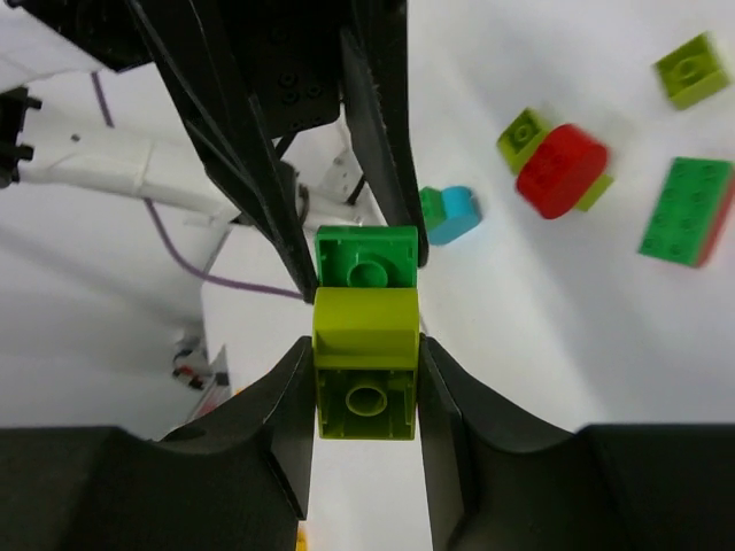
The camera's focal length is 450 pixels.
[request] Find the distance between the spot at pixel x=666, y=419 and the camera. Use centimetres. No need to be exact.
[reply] around 29 centimetres
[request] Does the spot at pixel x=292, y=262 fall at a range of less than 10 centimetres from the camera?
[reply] no
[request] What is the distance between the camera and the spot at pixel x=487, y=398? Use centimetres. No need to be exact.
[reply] around 9 centimetres
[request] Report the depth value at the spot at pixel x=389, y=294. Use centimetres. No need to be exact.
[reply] around 14 centimetres
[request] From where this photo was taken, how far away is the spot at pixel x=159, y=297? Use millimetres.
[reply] around 1211 millimetres
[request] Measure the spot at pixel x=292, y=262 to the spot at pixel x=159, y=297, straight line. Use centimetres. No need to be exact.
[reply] around 120 centimetres
